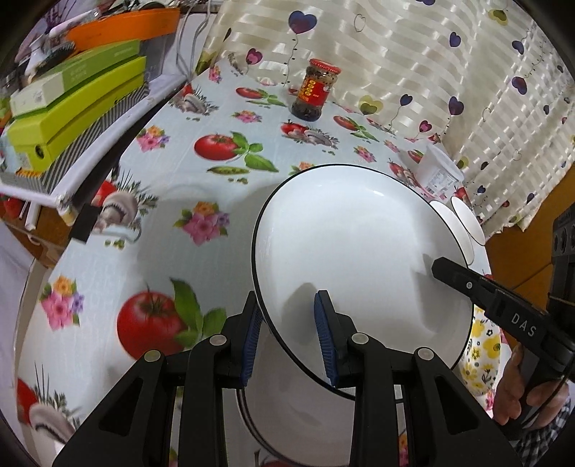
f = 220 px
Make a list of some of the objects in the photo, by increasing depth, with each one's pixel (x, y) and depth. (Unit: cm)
white bowl: [360, 235], 16.9 cm
white bowl: [452, 222], 29.6 cm
glass jar with red lid: [321, 75], 32.9 cm
white bowl: [467, 217], 35.4 cm
white plastic tub: [436, 172], 38.0 cm

